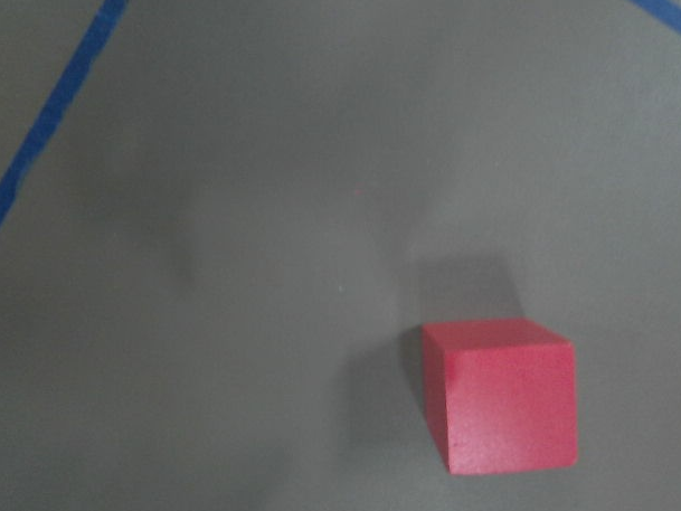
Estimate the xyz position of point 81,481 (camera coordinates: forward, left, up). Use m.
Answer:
(0.245, 0.123, -0.107)

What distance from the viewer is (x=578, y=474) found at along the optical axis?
0.805 ft

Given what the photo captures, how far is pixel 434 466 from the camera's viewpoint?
24.4 cm

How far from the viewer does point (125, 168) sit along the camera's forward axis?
23.3 centimetres

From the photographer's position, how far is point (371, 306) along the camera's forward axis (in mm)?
238

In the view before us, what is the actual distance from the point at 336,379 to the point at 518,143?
5.33 inches

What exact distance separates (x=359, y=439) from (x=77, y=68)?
0.212 m

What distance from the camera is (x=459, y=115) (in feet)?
0.760

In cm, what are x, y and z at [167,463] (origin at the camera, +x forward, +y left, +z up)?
(24.4, 8.1, -9.8)

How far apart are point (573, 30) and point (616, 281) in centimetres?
11.4

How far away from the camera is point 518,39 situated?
0.229 meters

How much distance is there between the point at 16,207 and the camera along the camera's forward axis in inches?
9.24

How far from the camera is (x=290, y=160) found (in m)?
0.233

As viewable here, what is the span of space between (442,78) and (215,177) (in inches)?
4.35

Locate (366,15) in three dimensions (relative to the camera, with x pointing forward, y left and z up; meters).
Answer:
(0.228, -0.011, 0.106)

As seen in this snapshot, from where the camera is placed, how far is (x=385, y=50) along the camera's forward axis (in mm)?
229

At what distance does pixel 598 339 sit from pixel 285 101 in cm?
17.9

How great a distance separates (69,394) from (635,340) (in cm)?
26.4
